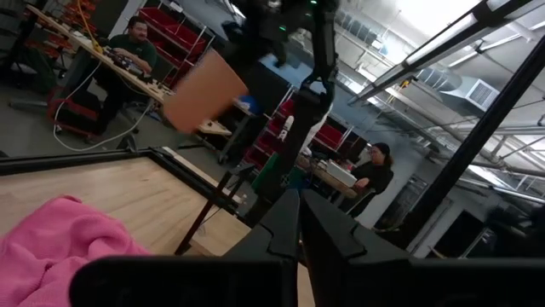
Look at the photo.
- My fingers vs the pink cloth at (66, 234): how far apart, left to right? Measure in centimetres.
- 27.7 cm left
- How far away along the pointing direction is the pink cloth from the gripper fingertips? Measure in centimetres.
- about 19.7 cm
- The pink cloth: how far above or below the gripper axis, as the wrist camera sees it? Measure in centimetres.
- 15.9 cm down
